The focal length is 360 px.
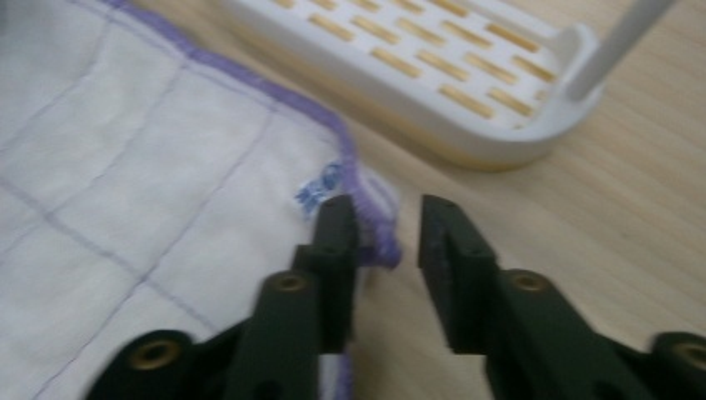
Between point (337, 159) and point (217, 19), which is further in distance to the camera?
point (217, 19)

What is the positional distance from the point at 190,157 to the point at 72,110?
0.062 m

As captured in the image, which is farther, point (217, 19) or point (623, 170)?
point (217, 19)

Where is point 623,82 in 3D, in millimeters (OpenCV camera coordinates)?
(112, -49, 149)

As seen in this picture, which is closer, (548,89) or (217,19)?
(548,89)

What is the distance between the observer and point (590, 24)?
0.159 meters

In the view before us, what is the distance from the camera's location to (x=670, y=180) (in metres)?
0.135

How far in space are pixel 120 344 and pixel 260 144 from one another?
0.291 ft

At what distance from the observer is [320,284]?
0.073 m

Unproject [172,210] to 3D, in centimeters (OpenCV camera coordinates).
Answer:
(-7.1, 0.4, 14.1)

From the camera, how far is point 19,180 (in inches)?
5.87

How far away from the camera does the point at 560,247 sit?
129 millimetres

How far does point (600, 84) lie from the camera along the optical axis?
11.0 centimetres

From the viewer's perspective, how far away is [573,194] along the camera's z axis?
135mm

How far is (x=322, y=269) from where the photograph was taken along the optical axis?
0.074m

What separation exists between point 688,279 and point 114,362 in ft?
0.547

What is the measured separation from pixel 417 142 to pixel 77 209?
0.453 ft
